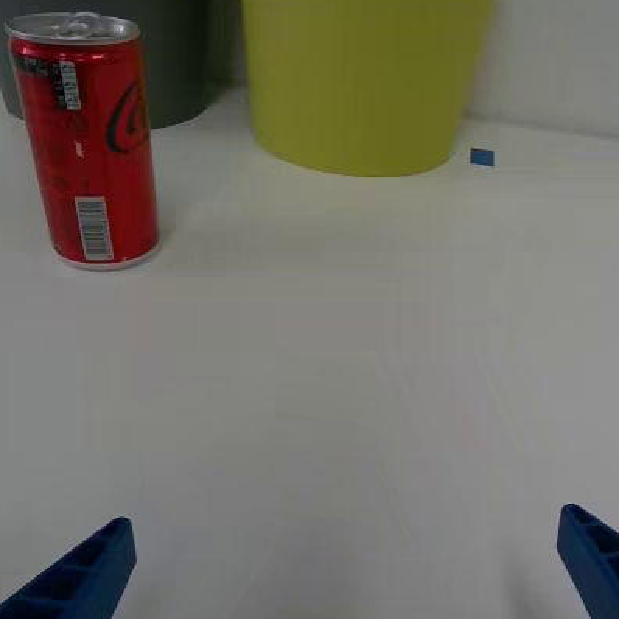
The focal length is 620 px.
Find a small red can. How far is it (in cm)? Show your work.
Location: (84, 140)
Opposite edges: (70, 13), (102, 266)
Size in pixels = sqrt((102 - 70)^2 + (266 - 13)^2) = 255 px
Real size: about 10.9 cm
Distance = focal length * real size / size in pixels = 620 * 10.9 / 255 = 26.5 cm
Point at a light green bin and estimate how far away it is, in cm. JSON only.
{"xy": [374, 2], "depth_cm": 35.3}
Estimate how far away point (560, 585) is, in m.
0.186
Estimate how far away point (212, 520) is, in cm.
19.3
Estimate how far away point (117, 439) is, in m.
0.216
